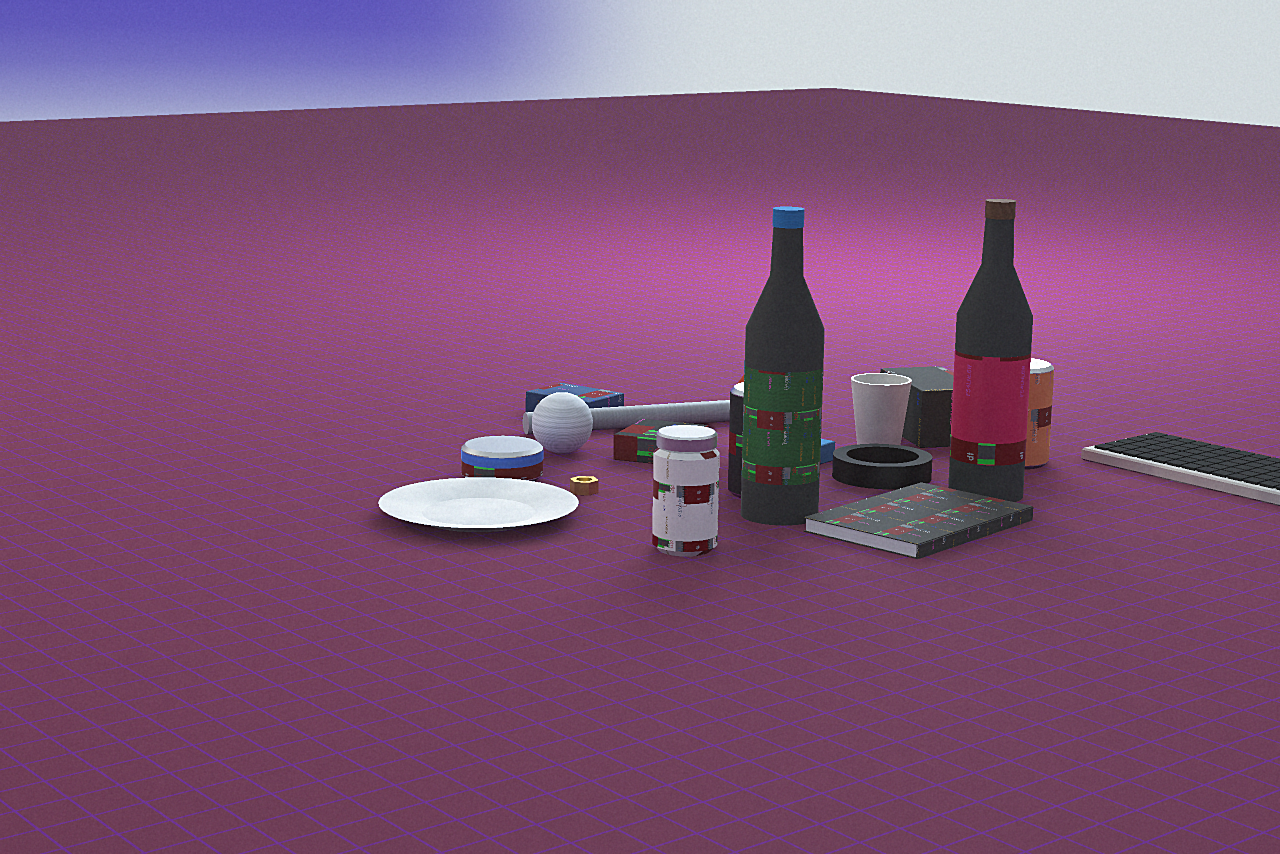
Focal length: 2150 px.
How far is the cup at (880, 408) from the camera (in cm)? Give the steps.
Real span: about 5.7 cm
Endpoints: (854, 408), (906, 409)
Apparent span = sqrt((906 - 854)^2 + (409 - 408)^2) = 52 px
Depth = focal length * real span / apparent span = 2150 * 5.7 / 52 = 235.7 cm
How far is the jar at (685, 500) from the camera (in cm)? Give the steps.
Real span: about 11.8 cm
Endpoints: (684, 555), (687, 425)
Apparent span = sqrt((687 - 684)^2 + (555 - 425)^2) = 130 px
Depth = focal length * real span / apparent span = 2150 * 11.8 / 130 = 195.2 cm
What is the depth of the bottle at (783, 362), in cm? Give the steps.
Real span: about 30.3 cm
Endpoints: (779, 524), (788, 207)
Apparent span = sqrt((788 - 779)^2 + (524 - 207)^2) = 317 px
Depth = focal length * real span / apparent span = 2150 * 30.3 / 317 = 205.5 cm
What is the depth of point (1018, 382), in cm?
214.0
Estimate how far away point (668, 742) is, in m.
1.503
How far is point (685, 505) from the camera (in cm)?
194.3
